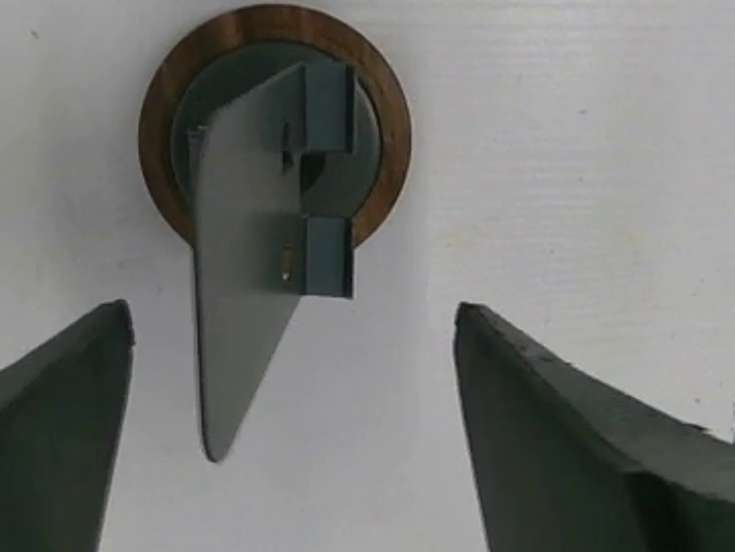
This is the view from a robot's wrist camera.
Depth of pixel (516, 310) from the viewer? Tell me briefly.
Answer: Pixel (516, 310) is at a depth of 313 millimetres.
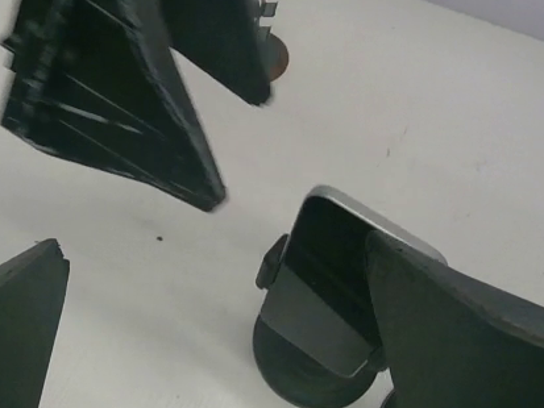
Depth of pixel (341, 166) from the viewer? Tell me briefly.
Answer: Pixel (341, 166) is at a depth of 570 millimetres.
